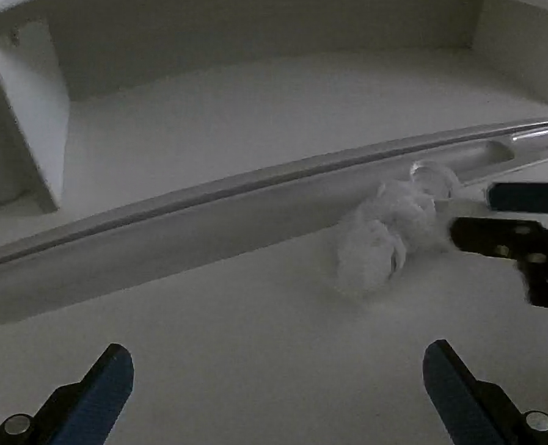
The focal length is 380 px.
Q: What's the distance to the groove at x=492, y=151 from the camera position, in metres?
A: 0.270 m
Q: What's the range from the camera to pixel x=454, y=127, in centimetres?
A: 28.8 cm
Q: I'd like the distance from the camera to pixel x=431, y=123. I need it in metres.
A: 0.288 m
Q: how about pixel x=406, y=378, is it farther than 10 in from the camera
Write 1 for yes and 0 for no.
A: 0
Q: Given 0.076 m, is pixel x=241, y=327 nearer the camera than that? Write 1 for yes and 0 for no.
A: 0
